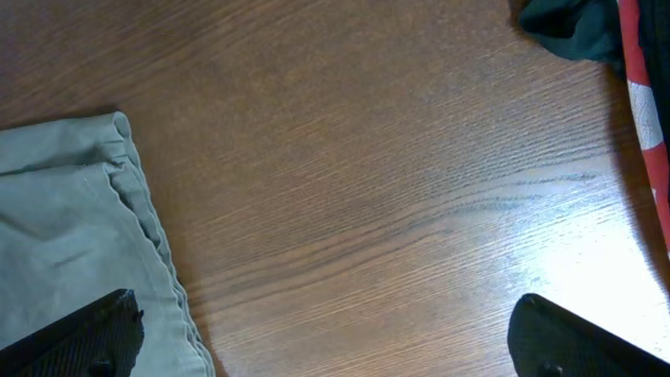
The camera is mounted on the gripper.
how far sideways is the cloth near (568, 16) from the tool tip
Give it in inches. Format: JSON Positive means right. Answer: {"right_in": 5.4}
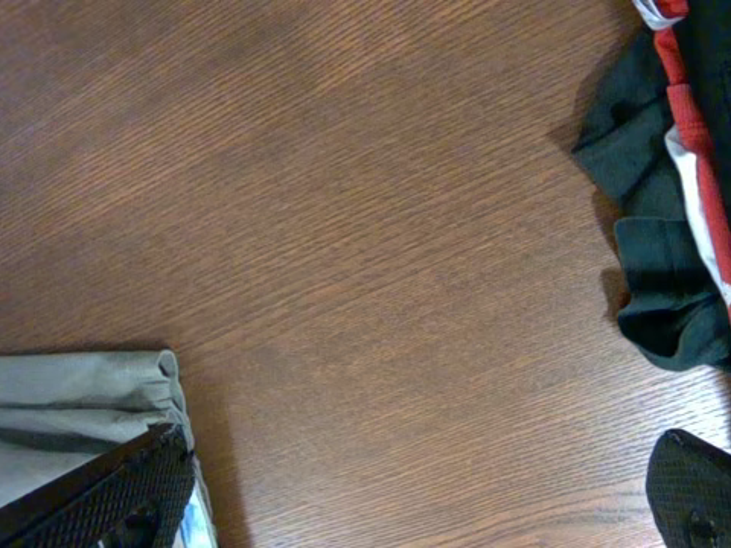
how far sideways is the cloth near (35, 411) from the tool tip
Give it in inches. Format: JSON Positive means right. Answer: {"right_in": -9.4}
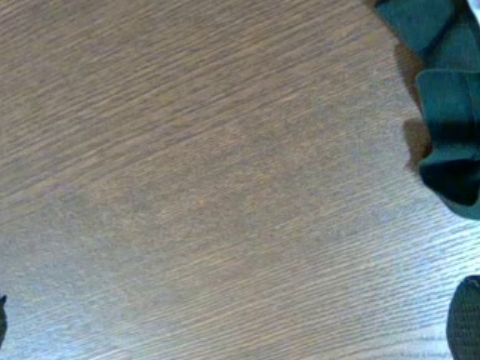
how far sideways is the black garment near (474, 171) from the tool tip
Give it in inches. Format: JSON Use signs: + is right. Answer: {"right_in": 4.9}
